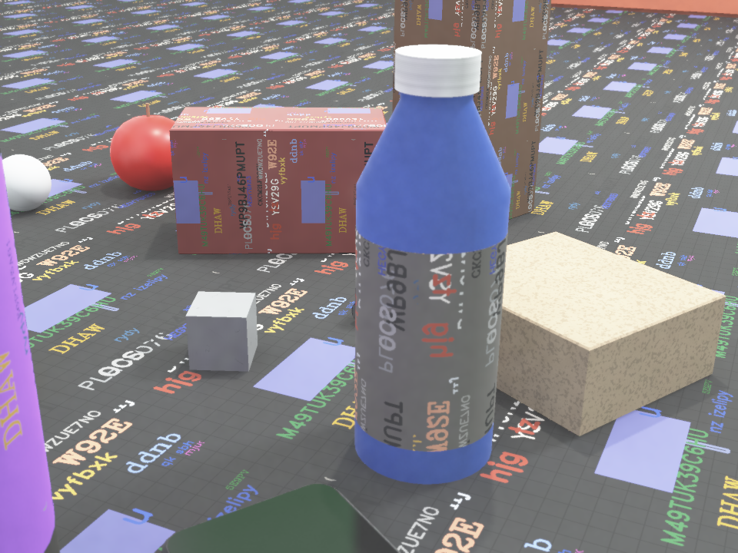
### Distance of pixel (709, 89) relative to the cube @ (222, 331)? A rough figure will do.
853 mm

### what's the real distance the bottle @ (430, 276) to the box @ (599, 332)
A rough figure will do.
101 mm

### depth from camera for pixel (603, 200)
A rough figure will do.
688 mm

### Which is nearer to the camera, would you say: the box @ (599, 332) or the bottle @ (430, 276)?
the bottle

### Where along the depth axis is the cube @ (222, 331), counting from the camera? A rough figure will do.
429 mm

